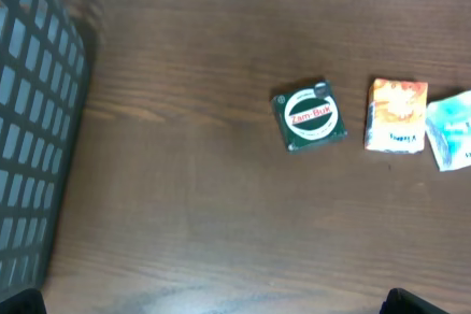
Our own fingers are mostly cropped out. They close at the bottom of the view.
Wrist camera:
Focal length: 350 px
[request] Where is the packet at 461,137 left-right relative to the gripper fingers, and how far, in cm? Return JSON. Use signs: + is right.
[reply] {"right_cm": 25.5}
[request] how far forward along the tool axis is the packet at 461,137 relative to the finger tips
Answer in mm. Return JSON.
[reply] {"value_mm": 267}
